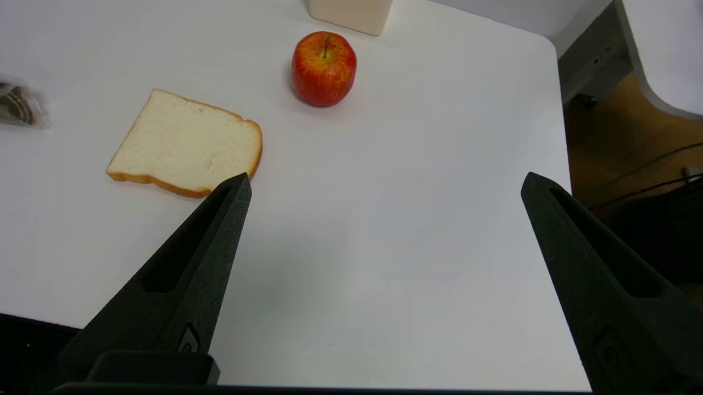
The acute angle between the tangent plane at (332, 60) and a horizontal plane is 9°.
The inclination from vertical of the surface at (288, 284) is 90°.
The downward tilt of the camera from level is 63°.
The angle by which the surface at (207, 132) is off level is 1°.
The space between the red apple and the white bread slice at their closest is 6.2 cm.
